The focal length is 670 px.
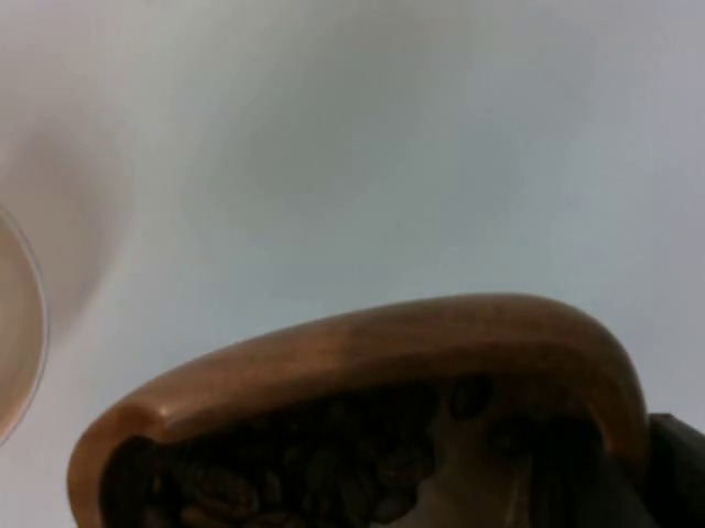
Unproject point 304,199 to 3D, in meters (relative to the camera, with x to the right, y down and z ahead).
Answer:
(-0.026, -0.047, 0.372)

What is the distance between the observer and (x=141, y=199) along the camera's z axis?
36.0 cm

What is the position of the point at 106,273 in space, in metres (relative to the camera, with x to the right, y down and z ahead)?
(-0.130, -0.005, 0.358)

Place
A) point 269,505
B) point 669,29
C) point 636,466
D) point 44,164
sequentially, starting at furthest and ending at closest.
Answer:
point 669,29 → point 44,164 → point 269,505 → point 636,466

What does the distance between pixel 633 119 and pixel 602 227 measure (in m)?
0.07

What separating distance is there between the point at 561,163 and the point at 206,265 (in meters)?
0.21

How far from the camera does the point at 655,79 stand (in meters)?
0.40

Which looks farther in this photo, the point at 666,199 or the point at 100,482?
the point at 666,199

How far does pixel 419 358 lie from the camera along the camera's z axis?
0.11 m

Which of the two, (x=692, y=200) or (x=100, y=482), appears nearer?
(x=100, y=482)

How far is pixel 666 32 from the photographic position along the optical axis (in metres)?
0.40

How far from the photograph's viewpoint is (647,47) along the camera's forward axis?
1.306 ft

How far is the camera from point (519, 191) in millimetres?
389

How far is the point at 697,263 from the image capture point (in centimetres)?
40.4

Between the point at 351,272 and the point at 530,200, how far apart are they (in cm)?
11.2

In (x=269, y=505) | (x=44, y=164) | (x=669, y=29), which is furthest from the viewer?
(x=669, y=29)

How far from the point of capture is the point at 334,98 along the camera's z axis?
0.37 meters

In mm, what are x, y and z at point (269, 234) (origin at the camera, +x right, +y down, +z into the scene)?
(-45, -27, 369)

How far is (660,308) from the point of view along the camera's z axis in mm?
401

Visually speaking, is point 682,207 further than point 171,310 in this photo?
Yes

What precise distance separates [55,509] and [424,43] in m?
0.32

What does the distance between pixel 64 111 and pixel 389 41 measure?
0.18m

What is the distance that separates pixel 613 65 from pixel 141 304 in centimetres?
30.1
